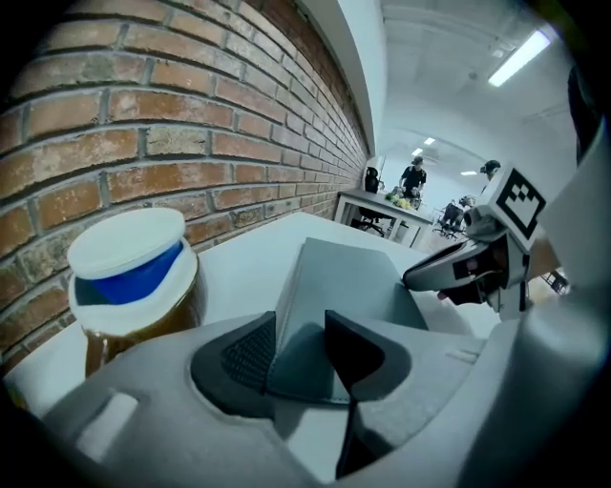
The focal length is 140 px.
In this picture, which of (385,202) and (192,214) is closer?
(192,214)

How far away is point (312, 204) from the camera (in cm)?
78.2

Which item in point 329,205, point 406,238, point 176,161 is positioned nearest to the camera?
point 176,161

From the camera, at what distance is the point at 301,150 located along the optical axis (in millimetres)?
499

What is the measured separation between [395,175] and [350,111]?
10.175ft

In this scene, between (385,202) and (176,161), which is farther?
(385,202)

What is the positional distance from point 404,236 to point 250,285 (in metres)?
3.22

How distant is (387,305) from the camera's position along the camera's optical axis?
0.13 m

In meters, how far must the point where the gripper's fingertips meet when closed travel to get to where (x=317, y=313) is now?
0.01

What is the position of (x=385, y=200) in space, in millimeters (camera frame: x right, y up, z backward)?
(871, 426, -1353)

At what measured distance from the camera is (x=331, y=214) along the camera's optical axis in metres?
1.25

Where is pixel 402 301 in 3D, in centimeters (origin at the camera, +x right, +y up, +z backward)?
(10.9, -6.6, -13.2)

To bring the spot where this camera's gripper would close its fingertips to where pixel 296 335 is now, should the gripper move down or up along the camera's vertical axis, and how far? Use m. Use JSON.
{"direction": "down", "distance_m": 0.021}

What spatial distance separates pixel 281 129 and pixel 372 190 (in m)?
2.47

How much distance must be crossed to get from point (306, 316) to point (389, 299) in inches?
3.57

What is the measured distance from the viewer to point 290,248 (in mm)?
233

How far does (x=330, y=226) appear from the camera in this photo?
0.35 metres

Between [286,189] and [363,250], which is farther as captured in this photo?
[286,189]

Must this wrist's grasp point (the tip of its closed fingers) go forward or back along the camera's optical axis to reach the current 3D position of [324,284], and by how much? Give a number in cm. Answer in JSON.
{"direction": "forward", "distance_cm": 2.9}

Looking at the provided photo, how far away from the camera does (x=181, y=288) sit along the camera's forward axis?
0.209 ft

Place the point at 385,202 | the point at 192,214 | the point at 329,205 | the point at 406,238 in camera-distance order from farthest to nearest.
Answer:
the point at 406,238 → the point at 385,202 → the point at 329,205 → the point at 192,214

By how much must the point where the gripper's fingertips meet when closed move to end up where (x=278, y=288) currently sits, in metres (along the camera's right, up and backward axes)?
(-0.034, 0.001, -0.044)

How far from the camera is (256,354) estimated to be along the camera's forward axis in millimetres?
68

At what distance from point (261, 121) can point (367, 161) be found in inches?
109.50

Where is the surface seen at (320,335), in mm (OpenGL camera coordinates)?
(15, -75, -103)

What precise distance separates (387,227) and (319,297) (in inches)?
137.17

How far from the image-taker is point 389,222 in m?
3.04
